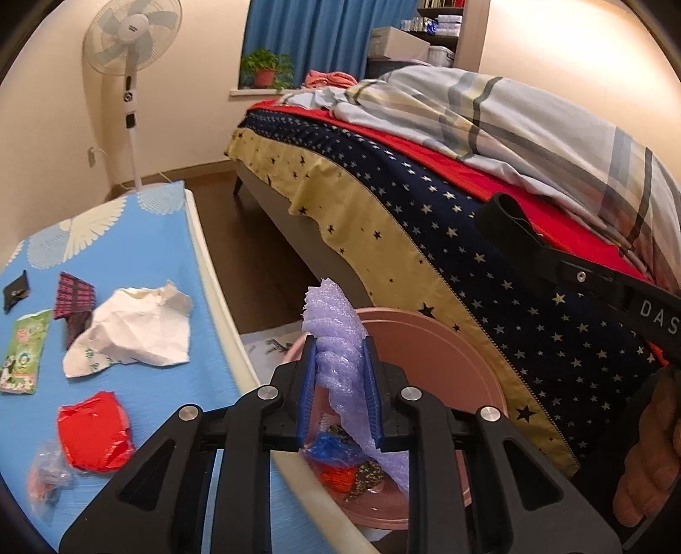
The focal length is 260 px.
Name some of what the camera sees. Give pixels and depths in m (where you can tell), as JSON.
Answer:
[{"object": "crumpled white paper sheet", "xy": [132, 328], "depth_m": 0.166}, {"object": "blue fan-print table", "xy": [141, 239], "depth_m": 0.289}, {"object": "crumpled lilac foam-net wrap", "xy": [336, 341]}, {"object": "round pink plastic basin", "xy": [430, 341], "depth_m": 0.318}, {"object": "red plastic wrapper", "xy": [94, 431]}, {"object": "dark pink-checked wrapper", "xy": [75, 294]}]

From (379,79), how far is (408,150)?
13.37 inches

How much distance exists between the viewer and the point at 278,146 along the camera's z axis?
0.595 metres

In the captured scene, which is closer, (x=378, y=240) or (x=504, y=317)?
(x=504, y=317)

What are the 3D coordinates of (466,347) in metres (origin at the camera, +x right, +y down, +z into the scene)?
(0.153, 0.085, 0.285)

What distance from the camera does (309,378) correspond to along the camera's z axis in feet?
0.290

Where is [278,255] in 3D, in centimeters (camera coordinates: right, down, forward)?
(-21.0, -7.9, 87.3)

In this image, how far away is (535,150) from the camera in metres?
0.256

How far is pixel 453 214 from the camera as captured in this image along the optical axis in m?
0.255

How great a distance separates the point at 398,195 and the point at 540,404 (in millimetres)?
312

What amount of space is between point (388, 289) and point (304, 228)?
278mm

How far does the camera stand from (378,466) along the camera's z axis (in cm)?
35.2

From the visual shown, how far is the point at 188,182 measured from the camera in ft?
3.960

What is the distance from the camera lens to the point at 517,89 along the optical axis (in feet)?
0.892

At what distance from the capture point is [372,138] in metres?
0.370

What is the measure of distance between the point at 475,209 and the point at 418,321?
15.1 cm

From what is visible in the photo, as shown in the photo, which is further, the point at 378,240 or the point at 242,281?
the point at 242,281

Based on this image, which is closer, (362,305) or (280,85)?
(362,305)
